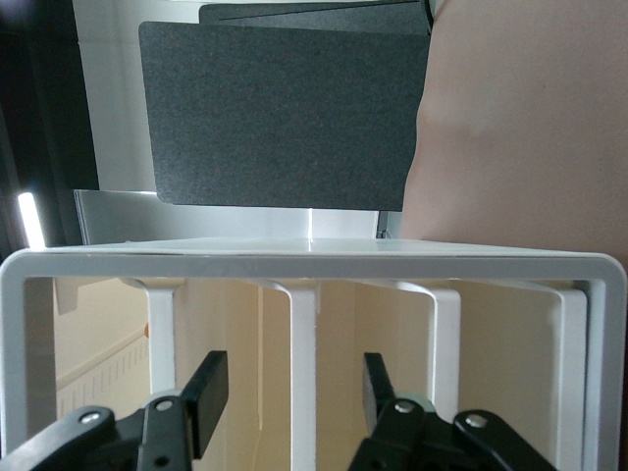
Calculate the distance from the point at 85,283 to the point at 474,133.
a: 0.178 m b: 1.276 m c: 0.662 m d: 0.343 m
d
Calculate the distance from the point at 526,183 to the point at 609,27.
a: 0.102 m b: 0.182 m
a
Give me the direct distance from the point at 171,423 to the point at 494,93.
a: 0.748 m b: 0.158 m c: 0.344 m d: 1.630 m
c
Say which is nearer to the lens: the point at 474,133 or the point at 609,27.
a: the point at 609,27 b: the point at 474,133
a
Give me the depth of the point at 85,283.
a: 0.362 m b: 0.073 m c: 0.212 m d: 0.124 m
c
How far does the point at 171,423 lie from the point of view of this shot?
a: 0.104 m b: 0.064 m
a
